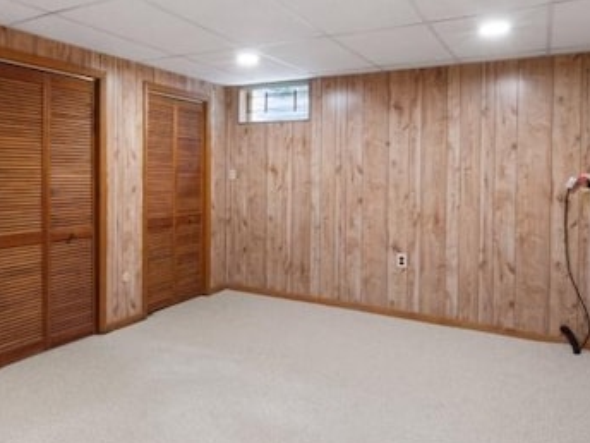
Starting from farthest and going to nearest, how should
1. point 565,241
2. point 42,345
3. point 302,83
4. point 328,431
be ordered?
point 302,83
point 565,241
point 42,345
point 328,431

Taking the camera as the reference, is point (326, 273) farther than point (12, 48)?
Yes

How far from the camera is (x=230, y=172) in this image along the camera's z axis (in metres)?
5.80

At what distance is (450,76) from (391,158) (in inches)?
35.0

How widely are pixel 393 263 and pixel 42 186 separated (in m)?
3.24

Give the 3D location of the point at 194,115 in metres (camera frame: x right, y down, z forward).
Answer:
(-1.08, -1.13, 5.24)

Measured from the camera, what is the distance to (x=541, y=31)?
358 cm

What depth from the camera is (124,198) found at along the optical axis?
14.1 ft

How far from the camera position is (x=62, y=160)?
370cm

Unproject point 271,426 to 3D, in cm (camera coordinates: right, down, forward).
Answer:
(-14, 108, 284)

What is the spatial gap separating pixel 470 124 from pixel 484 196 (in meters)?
0.64

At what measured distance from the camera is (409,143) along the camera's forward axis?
16.1 ft

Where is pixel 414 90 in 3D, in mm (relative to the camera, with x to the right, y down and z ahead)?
(1080, -1233, 4858)

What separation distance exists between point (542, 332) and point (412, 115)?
2.09m

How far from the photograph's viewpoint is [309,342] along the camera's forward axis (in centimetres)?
425

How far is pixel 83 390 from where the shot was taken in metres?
3.08

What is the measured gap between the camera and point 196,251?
5.43 metres

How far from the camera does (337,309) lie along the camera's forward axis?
525cm

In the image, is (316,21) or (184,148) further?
(184,148)

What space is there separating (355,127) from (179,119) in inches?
69.6

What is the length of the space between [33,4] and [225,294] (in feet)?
12.2

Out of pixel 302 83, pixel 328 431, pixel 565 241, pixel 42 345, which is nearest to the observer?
pixel 328 431
